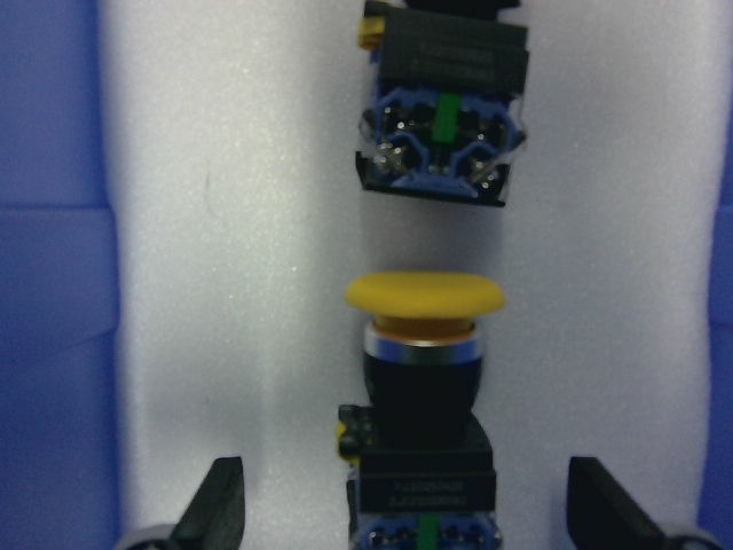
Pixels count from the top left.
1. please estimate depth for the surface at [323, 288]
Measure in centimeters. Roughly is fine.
15
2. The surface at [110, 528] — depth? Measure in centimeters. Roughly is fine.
15
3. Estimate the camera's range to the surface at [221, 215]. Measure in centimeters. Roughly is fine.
15
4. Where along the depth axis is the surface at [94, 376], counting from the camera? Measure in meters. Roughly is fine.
0.14
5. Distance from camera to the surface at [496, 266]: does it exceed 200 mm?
no
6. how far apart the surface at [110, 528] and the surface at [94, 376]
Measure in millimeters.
45
